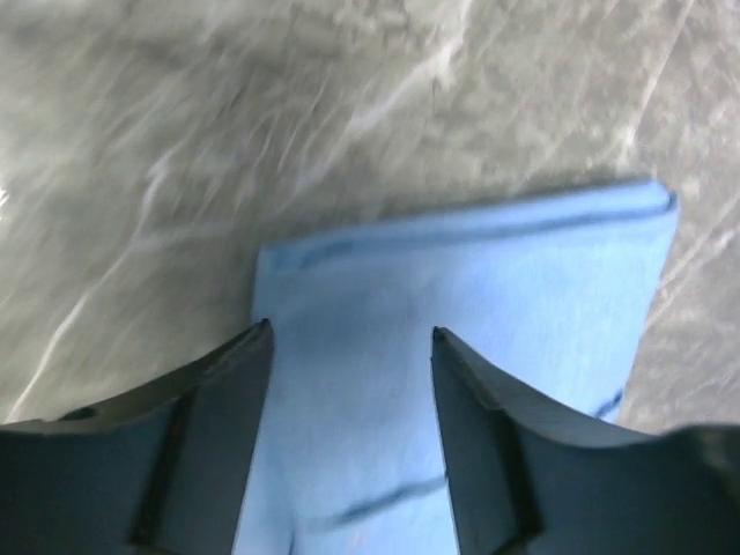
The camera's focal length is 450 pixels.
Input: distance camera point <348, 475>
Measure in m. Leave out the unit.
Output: 0.199
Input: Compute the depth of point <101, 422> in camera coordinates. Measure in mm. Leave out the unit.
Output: 67
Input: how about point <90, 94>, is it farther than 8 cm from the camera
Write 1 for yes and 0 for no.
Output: 1
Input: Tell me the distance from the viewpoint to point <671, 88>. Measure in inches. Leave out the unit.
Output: 8.1
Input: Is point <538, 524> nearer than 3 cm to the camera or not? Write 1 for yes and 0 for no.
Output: 0
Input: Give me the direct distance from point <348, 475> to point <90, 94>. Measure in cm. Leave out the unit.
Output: 17.0
